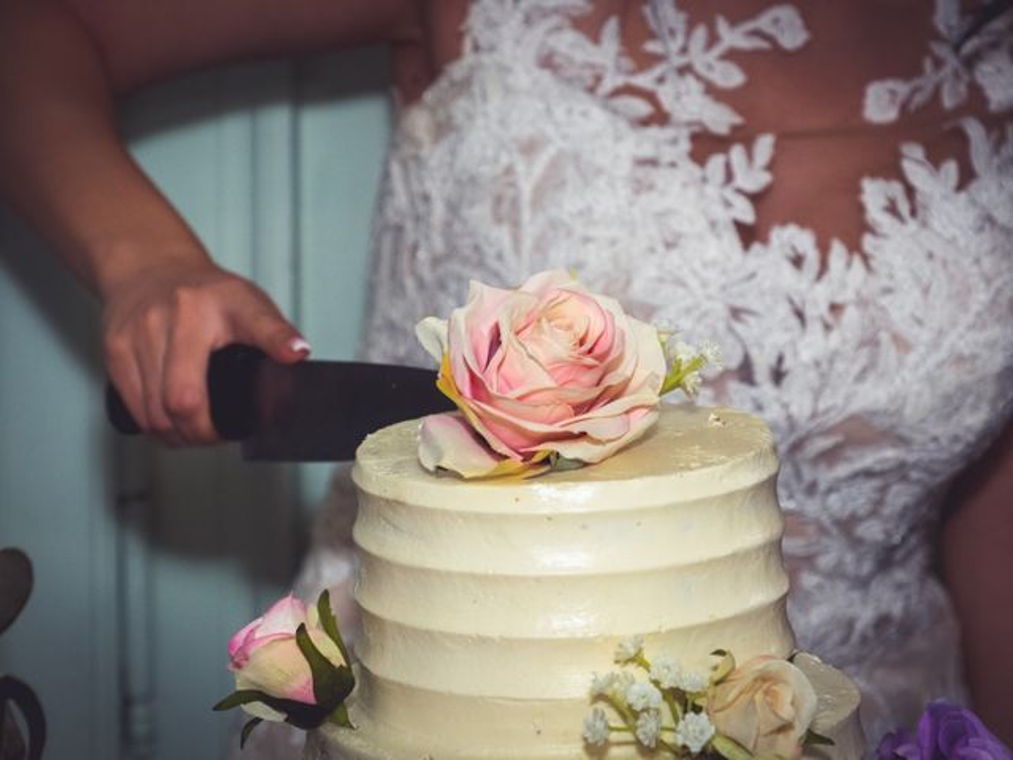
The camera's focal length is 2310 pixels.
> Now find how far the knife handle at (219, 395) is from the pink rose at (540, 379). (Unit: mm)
407 mm.
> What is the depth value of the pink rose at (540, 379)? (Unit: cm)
91.4 cm.
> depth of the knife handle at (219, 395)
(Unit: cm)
128.2 cm.
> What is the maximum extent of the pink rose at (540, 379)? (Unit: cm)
9.9 cm.
